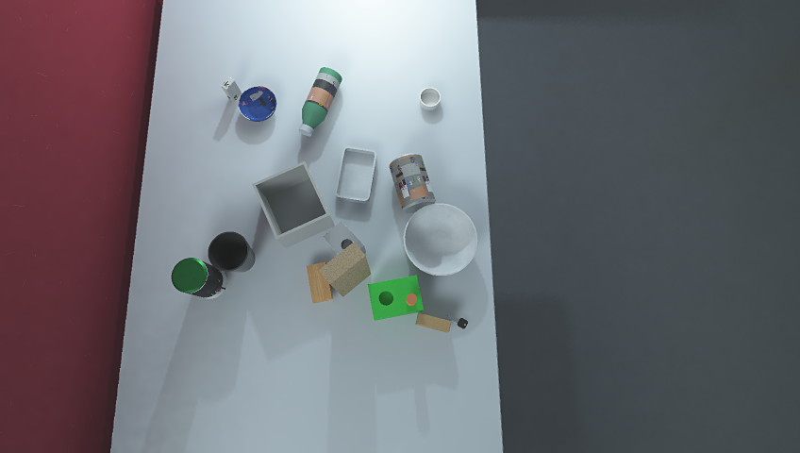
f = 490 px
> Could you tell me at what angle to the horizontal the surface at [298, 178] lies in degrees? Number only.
88
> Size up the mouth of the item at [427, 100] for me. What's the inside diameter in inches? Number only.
1.7
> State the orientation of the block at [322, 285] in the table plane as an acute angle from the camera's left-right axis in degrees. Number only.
78
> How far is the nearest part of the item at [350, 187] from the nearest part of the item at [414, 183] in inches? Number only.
1.3
